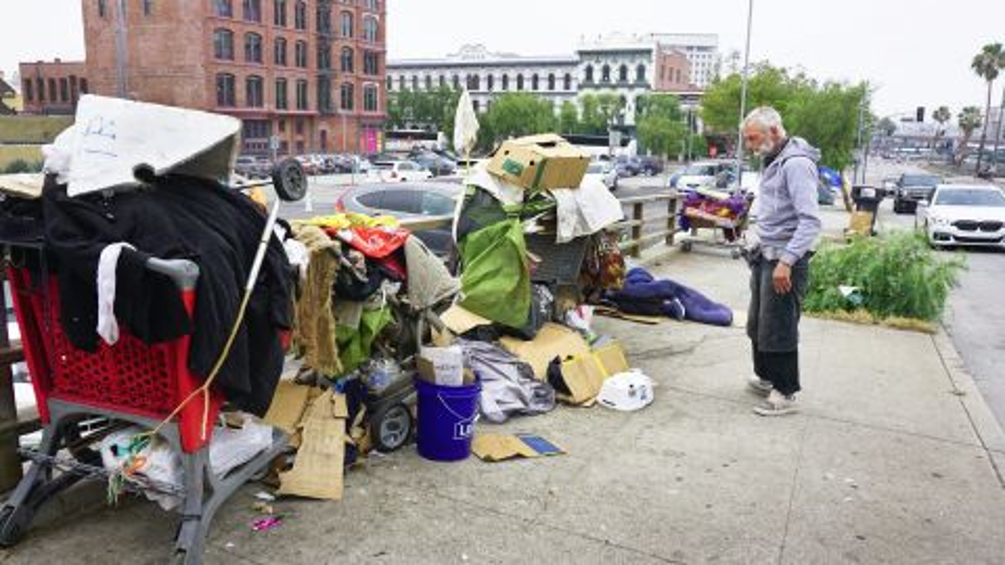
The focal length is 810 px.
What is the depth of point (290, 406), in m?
4.031
